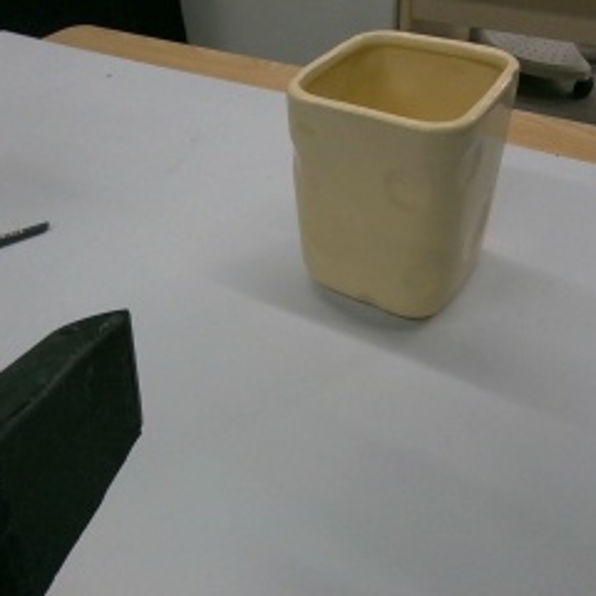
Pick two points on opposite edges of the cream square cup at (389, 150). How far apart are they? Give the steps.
Actual span ≈ 12.7 cm
Opposite edges: (358, 299), (413, 36)
Span in pixels = √((413 − 358)² + (299 − 36)²) = 269 px
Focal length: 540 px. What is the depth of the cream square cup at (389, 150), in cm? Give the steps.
Distance from the camera = focal length × actual span ÷ span in pixels = 540 × 12.7 ÷ 269 = 25.5 cm
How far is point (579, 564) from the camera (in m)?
0.188
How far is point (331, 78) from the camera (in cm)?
24.4
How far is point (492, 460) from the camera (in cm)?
21.7
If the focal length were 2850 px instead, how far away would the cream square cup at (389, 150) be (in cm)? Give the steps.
Distance from the camera = focal length × actual span ÷ span in pixels = 2850 × 12.7 ÷ 269 = 134.6 cm
